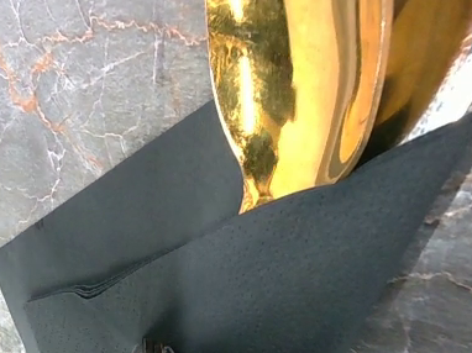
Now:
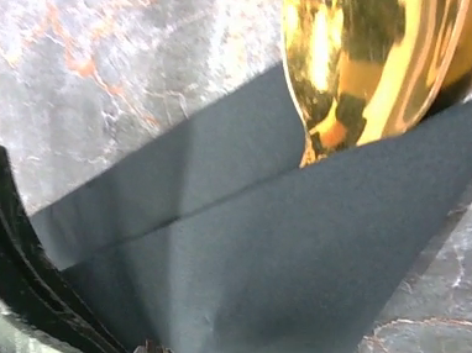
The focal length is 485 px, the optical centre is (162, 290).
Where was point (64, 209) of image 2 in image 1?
[17, 247]
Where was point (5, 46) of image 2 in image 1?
out of view
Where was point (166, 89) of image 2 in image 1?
[106, 130]
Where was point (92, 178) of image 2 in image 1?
[41, 217]
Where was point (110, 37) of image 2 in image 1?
[50, 73]
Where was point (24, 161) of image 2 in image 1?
out of view
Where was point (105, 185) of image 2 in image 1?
[54, 225]
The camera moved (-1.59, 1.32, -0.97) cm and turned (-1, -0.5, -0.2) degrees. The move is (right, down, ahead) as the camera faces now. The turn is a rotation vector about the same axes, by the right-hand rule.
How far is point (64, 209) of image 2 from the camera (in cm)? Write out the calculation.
In image 1: (17, 247)
Lens distortion: small
Without the rotation = (17, 247) rotated by (1, 0.5, 0.2) degrees = (22, 238)
Disparity in x = 22 - 64 = -42 px
Pixels from centre = 22 - 162 = -140 px
Depth = (focal length * move right - pixels from centre * move ahead) / disparity = (485 * (-1.59) - (-140) * (-0.97)) / (-42) = (-771.15 - 135.8) / (-42) = -906.95 / (-42) = 21.6 cm
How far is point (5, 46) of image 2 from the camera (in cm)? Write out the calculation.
In image 1: out of view, so can't triangulate
Depth by eye ~ 20.0 cm
